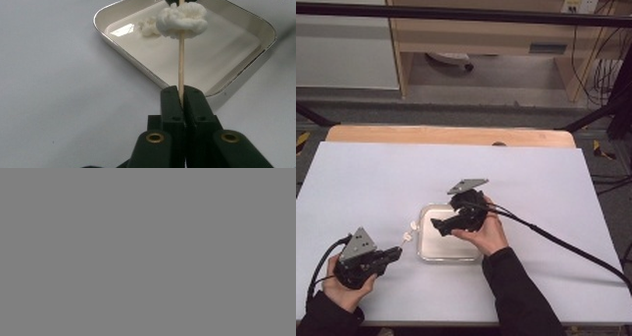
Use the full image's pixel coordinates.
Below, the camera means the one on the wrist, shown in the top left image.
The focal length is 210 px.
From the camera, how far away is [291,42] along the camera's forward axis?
0.238m

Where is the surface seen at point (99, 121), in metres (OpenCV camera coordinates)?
(-0.037, 0.029, 0.163)

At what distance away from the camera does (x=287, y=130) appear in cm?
16.4

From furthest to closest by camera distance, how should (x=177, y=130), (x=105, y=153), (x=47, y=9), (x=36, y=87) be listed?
(x=47, y=9) → (x=36, y=87) → (x=105, y=153) → (x=177, y=130)

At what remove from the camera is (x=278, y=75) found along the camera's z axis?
203 mm

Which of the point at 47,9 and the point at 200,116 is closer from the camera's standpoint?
the point at 200,116

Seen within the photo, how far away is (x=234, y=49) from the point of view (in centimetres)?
22.2

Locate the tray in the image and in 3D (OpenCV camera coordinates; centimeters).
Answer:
[244,20], at (11.2, -7.4, 24.3)

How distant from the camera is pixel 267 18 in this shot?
269 mm

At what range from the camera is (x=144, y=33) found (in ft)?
0.727

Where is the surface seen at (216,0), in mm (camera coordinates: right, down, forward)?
(83, -102, 259)

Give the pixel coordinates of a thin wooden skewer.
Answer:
(181, 67)

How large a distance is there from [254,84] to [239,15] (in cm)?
9.5

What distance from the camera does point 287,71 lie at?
8.18 inches

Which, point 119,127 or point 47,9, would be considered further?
point 47,9

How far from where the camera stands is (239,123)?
6.57 inches

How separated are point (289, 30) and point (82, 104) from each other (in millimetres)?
252

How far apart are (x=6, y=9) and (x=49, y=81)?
0.133m

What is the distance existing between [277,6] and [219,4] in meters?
0.100
